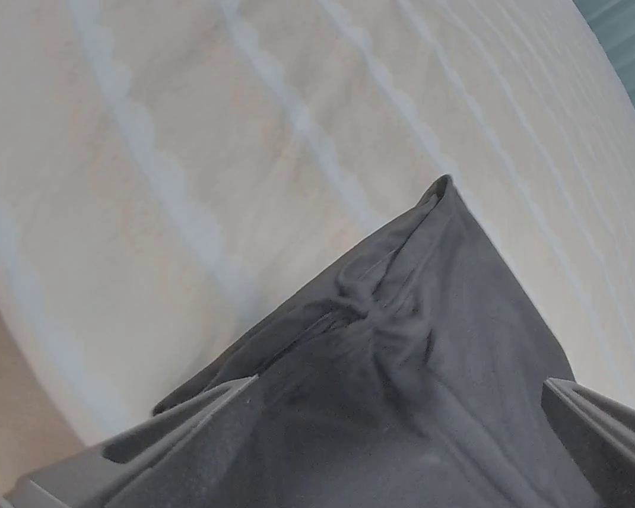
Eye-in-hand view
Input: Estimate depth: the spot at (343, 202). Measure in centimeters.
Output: That's 16.5 cm.
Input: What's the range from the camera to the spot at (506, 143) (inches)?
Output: Approximately 9.2 in.
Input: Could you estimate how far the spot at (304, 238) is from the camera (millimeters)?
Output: Depth: 154 mm.
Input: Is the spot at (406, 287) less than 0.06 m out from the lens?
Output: no
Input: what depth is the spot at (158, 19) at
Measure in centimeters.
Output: Looks like 14.1 cm.
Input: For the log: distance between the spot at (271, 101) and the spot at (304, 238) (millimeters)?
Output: It comes to 78 mm.
